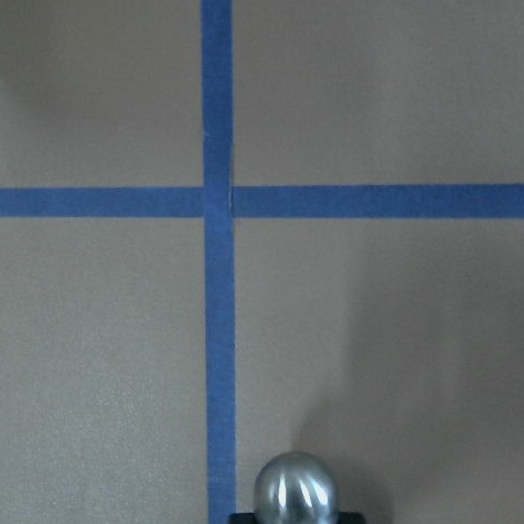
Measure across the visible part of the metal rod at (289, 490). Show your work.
Physical span ≈ 2.4 cm
Opposite edges: (254, 490), (335, 490)
Span in pixels = 335 - 254 = 81 px
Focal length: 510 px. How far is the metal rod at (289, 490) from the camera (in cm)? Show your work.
Distance = focal length * physical span / span in pixels = 510 * 2.4 / 81 = 15.1 cm
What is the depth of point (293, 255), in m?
0.161
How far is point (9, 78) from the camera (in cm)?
17.2
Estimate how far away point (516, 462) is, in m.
0.155
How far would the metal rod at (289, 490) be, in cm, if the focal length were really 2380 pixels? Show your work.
Distance = focal length * physical span / span in pixels = 2380 * 2.4 / 81 = 70.5 cm
